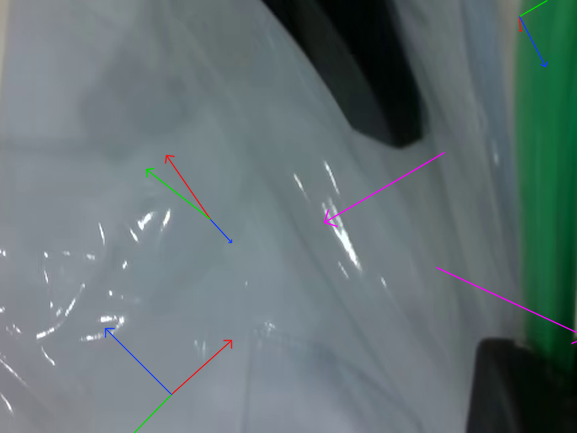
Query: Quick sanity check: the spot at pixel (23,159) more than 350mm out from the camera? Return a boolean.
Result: false
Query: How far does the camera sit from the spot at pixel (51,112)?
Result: 274mm
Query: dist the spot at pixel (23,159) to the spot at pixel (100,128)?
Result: 30mm
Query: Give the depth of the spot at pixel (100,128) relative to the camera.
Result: 271mm
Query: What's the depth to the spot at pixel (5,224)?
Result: 265mm
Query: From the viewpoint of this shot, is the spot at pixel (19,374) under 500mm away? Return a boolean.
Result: true
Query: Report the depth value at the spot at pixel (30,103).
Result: 275mm
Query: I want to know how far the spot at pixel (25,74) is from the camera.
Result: 277mm
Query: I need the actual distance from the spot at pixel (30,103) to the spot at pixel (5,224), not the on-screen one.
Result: 46mm
